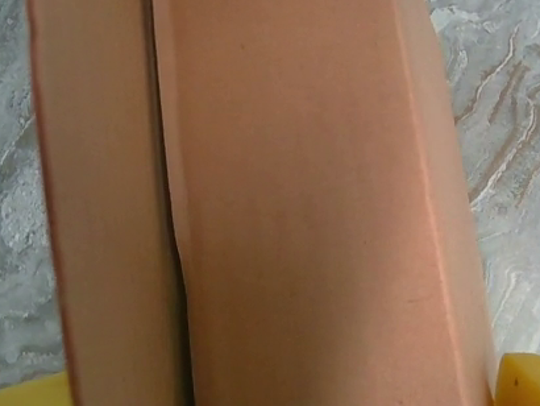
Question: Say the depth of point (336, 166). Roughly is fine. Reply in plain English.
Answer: The depth of point (336, 166) is 3 in.

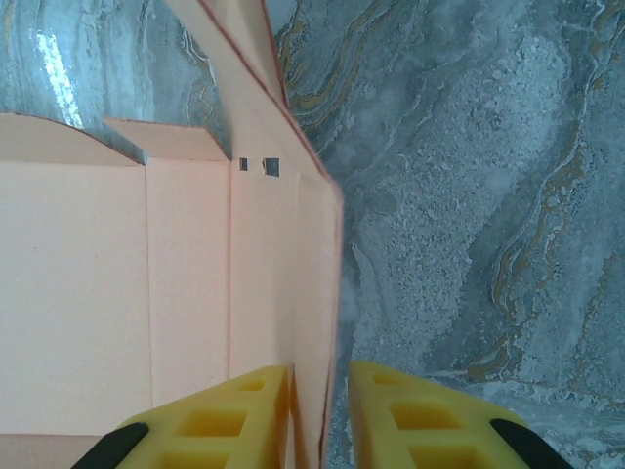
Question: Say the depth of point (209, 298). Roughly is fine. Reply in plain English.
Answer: The depth of point (209, 298) is 7 in.

